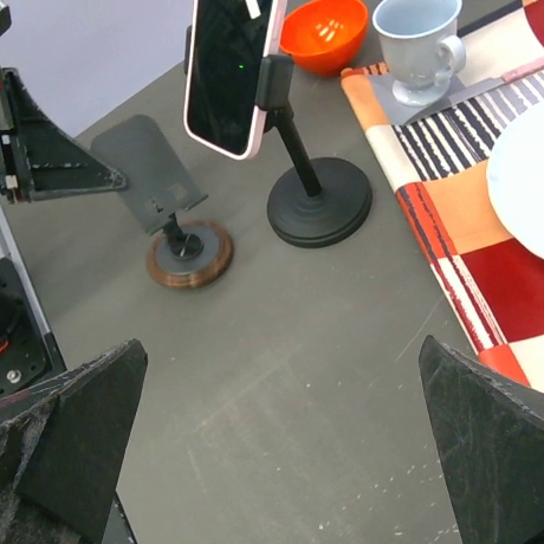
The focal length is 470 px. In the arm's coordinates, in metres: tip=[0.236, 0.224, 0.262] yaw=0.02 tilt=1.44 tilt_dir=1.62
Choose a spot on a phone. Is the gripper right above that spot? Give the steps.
Phone: pixel (235, 32)
Going straight down, the gripper lands at: (369, 482)
Gap right in the image ≈ -0.042 m
Gap up in the image ≈ 0.250 m
Image right, in the arm's axes = (cos(yaw), sin(yaw)) = (cos(0.02), sin(0.02)) = (1.000, 0.020)
Image up, in the arm's axes = (-sin(yaw), cos(yaw)) = (-0.020, 1.000)
Move = gap right · image right + gap up · image up = -0.042 · (1.000, 0.020) + 0.250 · (-0.020, 1.000) = (-0.047, 0.249) m
New position = tip + move = (0.236, 0.224) + (-0.047, 0.249) = (0.189, 0.473) m
Distance to move = √((-0.047)² + 0.249²) = 0.253 m
Lined up (within 0.02 m)? 0.253 ≥ 0.02, so no
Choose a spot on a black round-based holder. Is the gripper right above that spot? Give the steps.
Black round-based holder: pixel (322, 198)
Going straight down, the gripper lands at: (369, 482)
Gap right in the image ≈ -0.021 m
Gap up in the image ≈ 0.269 m
Image right, in the arm's axes = (cos(yaw), sin(yaw)) = (cos(0.02), sin(0.02)) = (1.000, 0.020)
Image up, in the arm's axes = (-sin(yaw), cos(yaw)) = (-0.020, 1.000)
Move = gap right · image right + gap up · image up = -0.021 · (1.000, 0.020) + 0.269 · (-0.020, 1.000) = (-0.026, 0.269) m
New position = tip + move = (0.236, 0.224) + (-0.026, 0.269) = (0.210, 0.493) m
Distance to move = √((-0.026)² + 0.269²) = 0.270 m
Lined up (within 0.02 m)? 0.270 ≥ 0.02, so no
